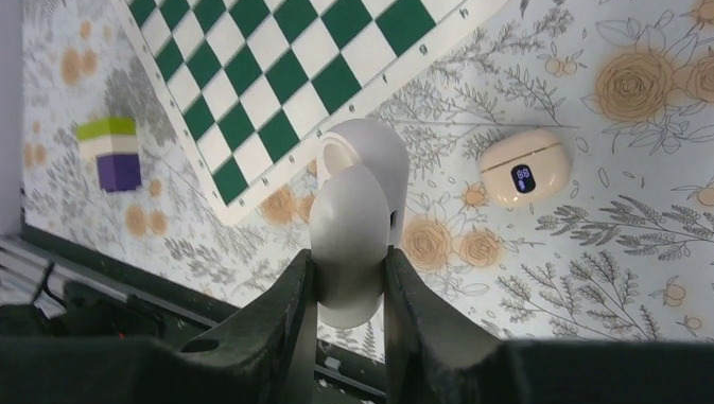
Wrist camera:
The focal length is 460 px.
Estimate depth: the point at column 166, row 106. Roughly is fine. 48 cm
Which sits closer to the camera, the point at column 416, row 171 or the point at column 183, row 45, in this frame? the point at column 416, row 171
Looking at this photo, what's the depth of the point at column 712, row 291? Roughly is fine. 27 cm
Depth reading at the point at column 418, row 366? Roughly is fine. 7 cm
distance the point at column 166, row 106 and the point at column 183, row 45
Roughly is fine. 7 cm
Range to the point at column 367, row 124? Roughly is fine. 14 cm
